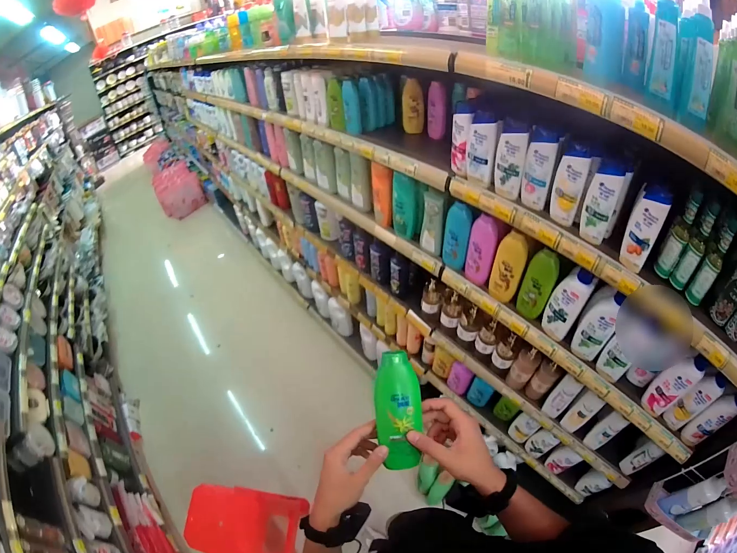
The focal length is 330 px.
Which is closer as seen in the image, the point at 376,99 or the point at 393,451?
the point at 393,451

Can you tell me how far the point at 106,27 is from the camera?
3.939m

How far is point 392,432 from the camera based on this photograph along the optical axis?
1.295 ft

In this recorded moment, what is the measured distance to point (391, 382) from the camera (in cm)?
40.2

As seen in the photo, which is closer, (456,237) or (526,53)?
(526,53)

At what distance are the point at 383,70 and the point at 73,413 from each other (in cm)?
184.3

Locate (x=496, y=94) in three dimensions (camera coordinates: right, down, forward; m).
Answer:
(0.274, -0.375, 0.584)

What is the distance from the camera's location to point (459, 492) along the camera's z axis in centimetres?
39.2

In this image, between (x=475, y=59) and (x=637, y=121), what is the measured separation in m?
0.309

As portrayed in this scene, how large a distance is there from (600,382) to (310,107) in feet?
3.759

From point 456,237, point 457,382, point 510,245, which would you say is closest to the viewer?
point 510,245

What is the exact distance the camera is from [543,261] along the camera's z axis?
2.131 ft

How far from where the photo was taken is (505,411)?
43.90 inches

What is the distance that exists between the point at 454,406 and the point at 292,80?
1.077 metres

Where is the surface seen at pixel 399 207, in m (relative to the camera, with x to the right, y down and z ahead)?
(0.089, -0.195, 0.939)

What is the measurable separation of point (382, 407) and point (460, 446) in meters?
0.115

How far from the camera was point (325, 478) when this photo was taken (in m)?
0.380

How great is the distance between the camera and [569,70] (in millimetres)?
462

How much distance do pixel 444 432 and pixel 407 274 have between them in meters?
0.720

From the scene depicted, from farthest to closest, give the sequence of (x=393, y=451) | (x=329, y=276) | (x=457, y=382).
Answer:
(x=329, y=276) > (x=457, y=382) > (x=393, y=451)

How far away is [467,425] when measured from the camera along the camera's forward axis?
37.8 cm

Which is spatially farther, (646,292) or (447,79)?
(447,79)

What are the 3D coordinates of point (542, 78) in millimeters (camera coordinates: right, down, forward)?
(284, -308, 408)
